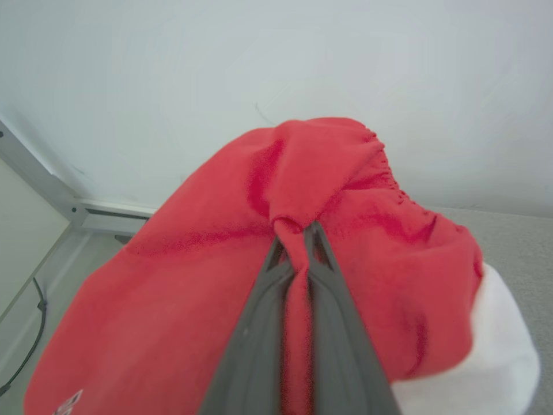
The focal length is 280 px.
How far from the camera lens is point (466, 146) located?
1.173ft

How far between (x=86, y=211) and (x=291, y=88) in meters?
0.59

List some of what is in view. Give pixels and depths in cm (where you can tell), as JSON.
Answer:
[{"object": "metal rail", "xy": [25, 166], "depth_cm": 53.7}, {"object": "red garment", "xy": [204, 276]}]

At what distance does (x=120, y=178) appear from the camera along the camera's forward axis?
24.42 inches

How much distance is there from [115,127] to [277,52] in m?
0.33

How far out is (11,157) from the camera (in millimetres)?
511

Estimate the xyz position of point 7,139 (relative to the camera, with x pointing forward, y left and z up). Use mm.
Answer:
(497, 473, 120)

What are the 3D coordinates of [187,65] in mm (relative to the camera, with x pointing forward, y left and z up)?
(375, 119, 190)

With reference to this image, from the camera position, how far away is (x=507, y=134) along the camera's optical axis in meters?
0.33

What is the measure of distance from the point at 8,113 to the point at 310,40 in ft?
1.94

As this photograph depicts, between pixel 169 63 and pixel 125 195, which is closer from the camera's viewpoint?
pixel 169 63

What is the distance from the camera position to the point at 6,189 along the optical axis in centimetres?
52.5

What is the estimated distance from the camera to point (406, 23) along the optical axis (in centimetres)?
27.2

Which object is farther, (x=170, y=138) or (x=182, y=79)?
(x=170, y=138)

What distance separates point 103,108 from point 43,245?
13.74 inches

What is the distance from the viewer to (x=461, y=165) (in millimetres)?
381

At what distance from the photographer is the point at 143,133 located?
49.5 centimetres
